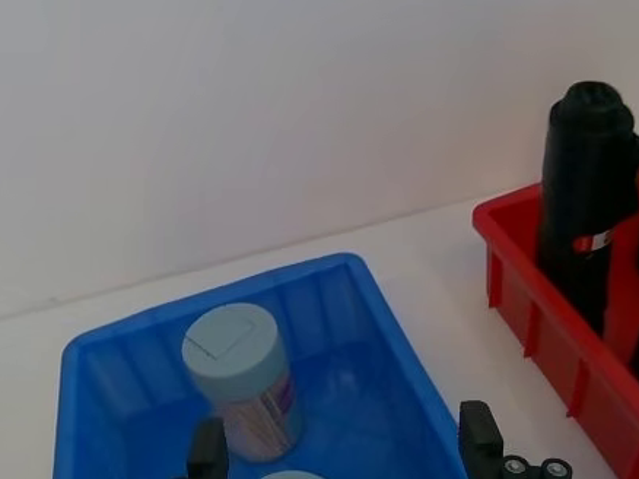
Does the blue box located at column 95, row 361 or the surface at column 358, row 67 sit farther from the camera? The surface at column 358, row 67
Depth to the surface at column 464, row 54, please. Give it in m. ~0.407 m
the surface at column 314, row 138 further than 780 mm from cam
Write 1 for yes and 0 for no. 0
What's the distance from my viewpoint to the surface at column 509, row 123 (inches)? ~17.7 in
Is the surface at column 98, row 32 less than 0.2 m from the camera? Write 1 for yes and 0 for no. 0
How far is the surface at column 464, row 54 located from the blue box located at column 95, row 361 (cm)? ~31.4 cm
